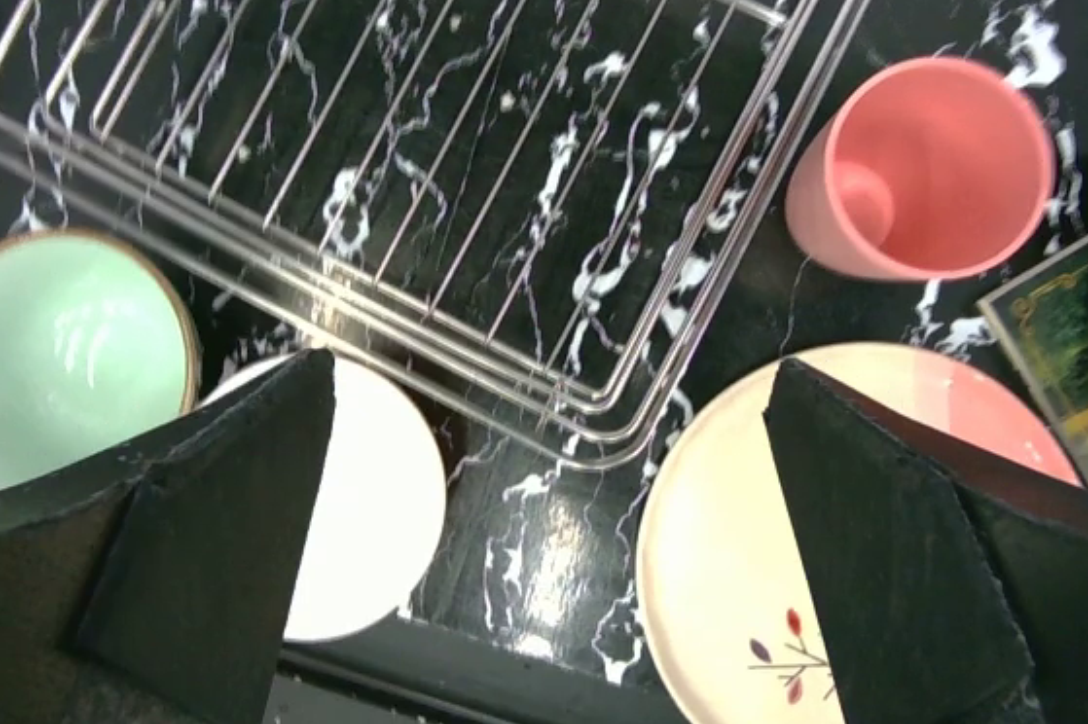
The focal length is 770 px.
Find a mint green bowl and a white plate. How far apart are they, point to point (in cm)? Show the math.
Mint green bowl: pixel (59, 347), depth ≈ 35.5 cm
White plate: pixel (378, 512), depth ≈ 32.7 cm
Difference across the image ≈ 17.1 cm
Depth difference = 35.5 - 32.7 = 2.8 cm
Total distance = √(difference across the image² + depth difference²) = √(17.1² + 2.8²) = 17.3 cm
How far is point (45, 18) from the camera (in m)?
0.396
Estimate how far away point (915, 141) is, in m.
0.324
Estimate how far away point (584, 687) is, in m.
0.364
